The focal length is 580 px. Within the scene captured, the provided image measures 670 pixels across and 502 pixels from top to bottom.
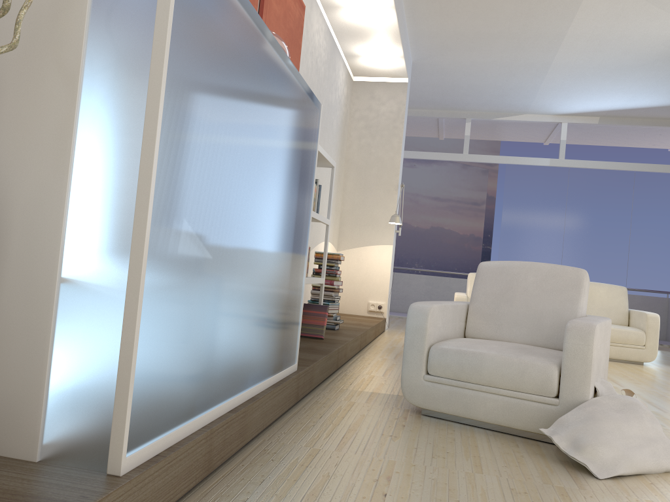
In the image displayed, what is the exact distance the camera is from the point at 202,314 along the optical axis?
1.76 m

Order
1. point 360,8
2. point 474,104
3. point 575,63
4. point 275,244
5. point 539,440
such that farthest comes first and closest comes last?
point 474,104, point 575,63, point 360,8, point 539,440, point 275,244

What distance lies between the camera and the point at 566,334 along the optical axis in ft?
8.68

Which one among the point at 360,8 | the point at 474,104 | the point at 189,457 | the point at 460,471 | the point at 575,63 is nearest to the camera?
the point at 189,457

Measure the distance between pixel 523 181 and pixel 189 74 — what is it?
8812 mm

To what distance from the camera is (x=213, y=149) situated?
1.74 metres

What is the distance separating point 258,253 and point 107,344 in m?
0.90

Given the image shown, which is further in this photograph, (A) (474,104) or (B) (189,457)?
(A) (474,104)

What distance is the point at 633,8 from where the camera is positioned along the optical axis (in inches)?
227

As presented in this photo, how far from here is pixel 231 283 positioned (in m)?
1.98

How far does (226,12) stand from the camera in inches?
68.7

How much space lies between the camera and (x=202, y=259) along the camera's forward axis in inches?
68.0

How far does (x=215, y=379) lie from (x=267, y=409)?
591 millimetres

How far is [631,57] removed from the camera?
6.97 metres

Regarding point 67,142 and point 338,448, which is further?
point 338,448

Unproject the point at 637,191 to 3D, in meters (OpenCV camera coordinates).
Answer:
(4.83, -0.95, 9.26)

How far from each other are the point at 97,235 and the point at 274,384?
1.37m

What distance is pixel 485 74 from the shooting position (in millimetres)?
7970

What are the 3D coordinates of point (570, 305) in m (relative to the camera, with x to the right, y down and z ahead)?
(1.30, 0.30, 3.19)

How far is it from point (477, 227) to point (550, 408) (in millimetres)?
14205

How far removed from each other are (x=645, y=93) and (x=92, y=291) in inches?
340

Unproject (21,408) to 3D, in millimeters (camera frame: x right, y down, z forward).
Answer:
(-771, 387, 1426)

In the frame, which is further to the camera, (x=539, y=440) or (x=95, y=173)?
(x=539, y=440)
